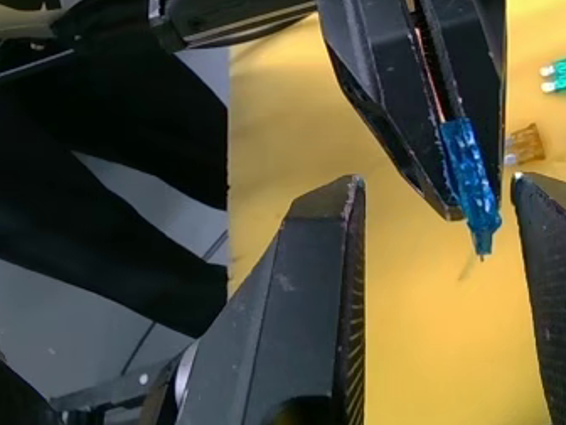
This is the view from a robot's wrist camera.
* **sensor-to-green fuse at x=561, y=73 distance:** 297 millimeters.
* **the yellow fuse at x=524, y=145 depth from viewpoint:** 292 millimeters.
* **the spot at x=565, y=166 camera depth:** 279 millimeters.
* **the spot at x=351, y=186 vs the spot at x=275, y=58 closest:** The spot at x=351, y=186.
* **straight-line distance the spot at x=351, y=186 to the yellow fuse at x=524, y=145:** 221 millimeters.
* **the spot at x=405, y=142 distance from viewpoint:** 103 millimeters.
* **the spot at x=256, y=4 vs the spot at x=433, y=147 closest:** The spot at x=433, y=147.
